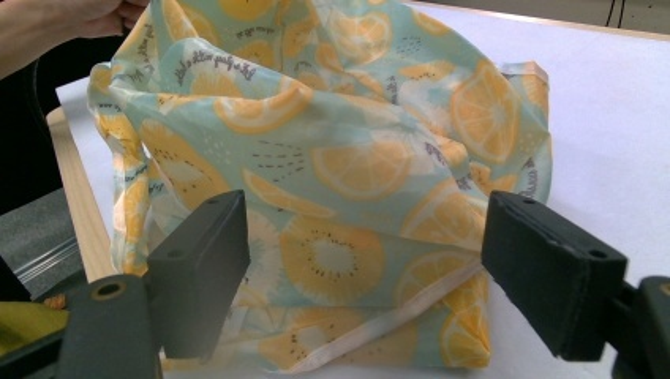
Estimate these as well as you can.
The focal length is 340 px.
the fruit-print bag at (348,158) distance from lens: 122 mm
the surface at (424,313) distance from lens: 156 mm
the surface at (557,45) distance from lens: 365 mm
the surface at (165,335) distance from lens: 68 mm
